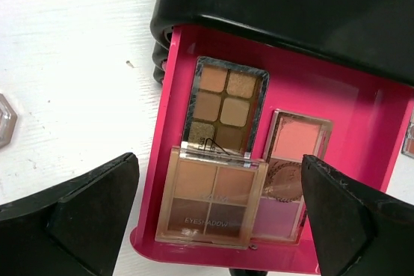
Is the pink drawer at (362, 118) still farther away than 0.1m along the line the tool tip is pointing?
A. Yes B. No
B.
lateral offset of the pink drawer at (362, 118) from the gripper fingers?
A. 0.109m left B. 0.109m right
B.
